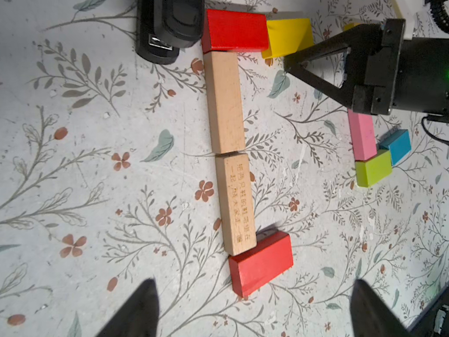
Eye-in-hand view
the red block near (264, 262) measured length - 6.1 centimetres
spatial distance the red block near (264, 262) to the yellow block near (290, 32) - 19.5 centimetres
